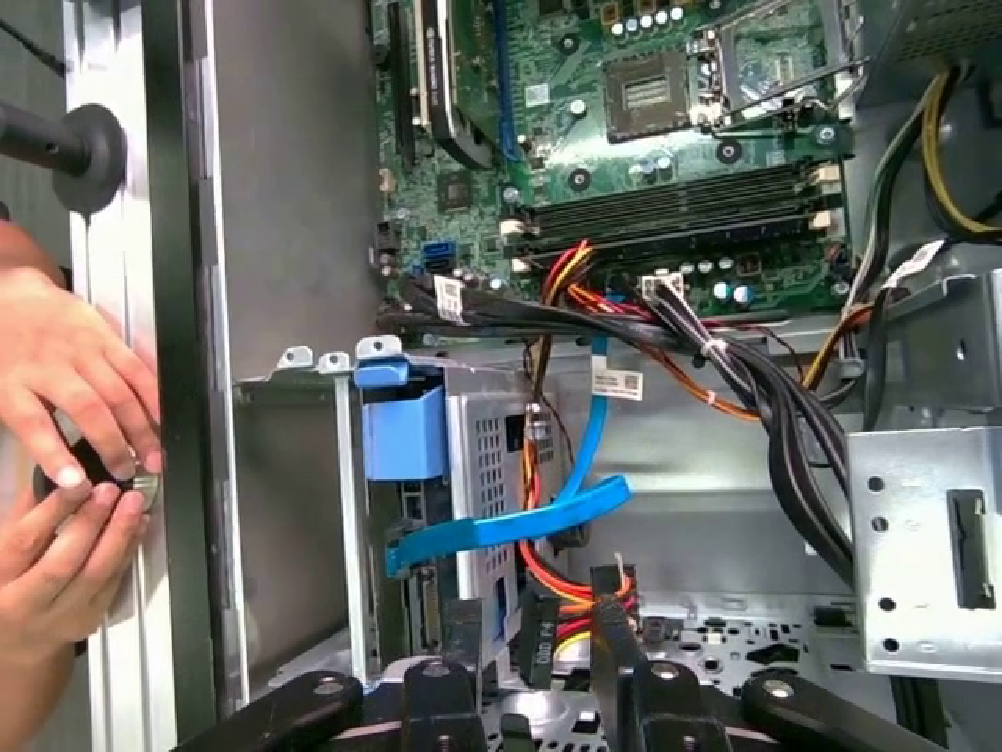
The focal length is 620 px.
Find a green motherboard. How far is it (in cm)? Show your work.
Pixel: (645, 129)
Edge pixels: (381, 158), (844, 158)
Size in the image = 844 - 381 = 463 px
Actual size ≈ 24.6 cm
Depth = focal length · actual size / size in the image = 620 · 24.6 / 463 = 32.9 cm
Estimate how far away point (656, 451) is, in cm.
32.9
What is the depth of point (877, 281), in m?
0.278
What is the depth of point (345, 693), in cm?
10.4
